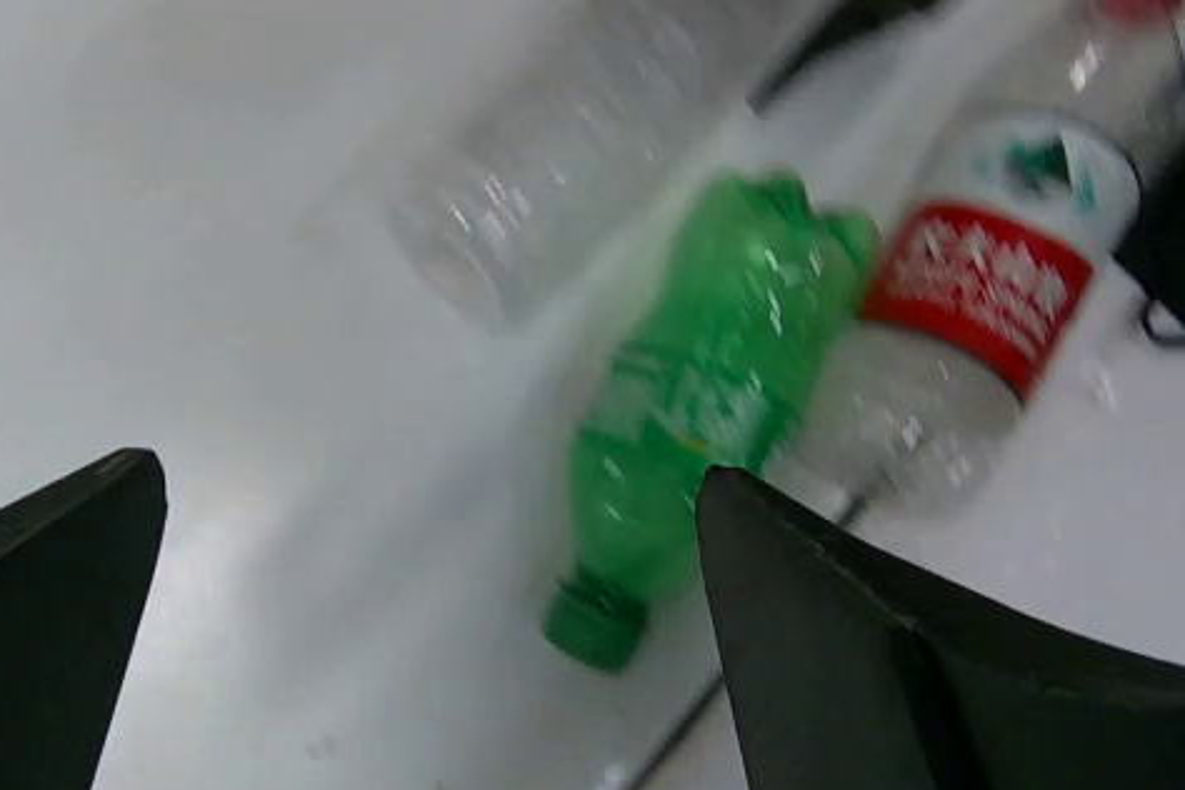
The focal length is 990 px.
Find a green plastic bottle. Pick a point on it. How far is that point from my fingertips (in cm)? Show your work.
Where the fingertips would meet: at (424, 479), depth: about 14.9 cm
Green plastic bottle: at (706, 386), depth: about 28.3 cm
Ahead = object depth - fingertip depth = 28.3 - 14.9 = 13.4 cm
Right of the fingertips: about 7.5 cm
Down from the fingertips: about -1.2 cm
Distance = sqrt(ahead^2 + right^2 + down^2) = sqrt(13.4^2 + 7.5^2 + (-1.2)^2) = 15.4 cm
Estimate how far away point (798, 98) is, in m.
0.363
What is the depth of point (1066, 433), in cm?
34.9
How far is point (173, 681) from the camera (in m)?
0.301
